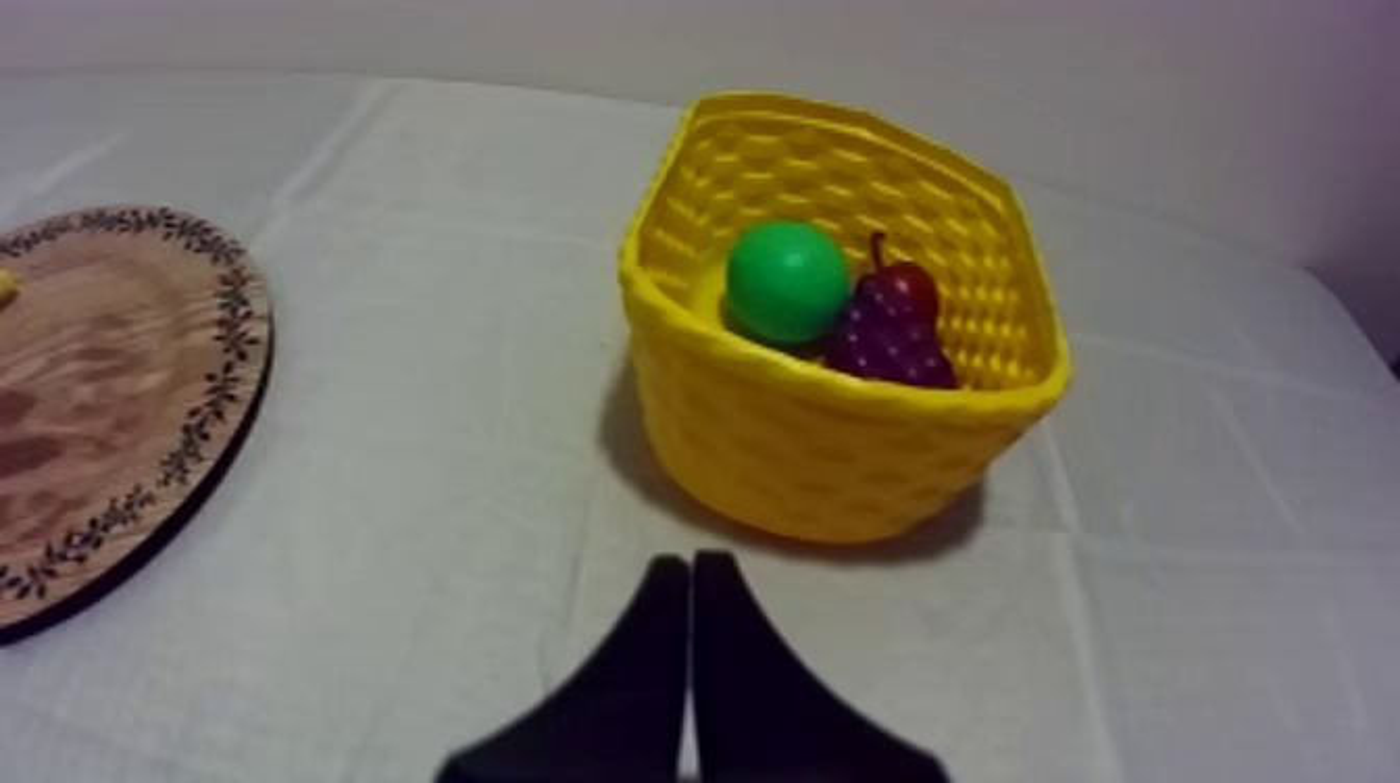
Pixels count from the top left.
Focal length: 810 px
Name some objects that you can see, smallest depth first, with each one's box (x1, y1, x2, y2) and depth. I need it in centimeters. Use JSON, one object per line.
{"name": "yellow basket", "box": [621, 94, 1071, 541], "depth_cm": 29.0}
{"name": "round wooden board", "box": [0, 208, 271, 641], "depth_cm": 34.2}
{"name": "green ball", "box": [727, 223, 850, 346], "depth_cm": 39.6}
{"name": "red cherry", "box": [869, 231, 940, 321], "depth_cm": 42.3}

